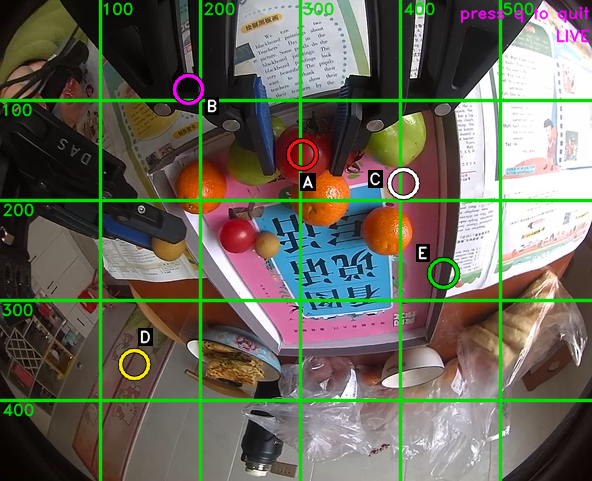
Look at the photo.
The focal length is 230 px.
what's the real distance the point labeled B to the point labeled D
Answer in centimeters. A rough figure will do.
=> 205 centimeters.
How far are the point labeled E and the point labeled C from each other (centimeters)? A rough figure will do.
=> 10 centimeters.
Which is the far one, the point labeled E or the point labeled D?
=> The point labeled D.
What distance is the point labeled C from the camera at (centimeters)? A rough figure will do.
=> 16 centimeters.
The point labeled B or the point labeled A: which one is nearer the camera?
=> The point labeled B.
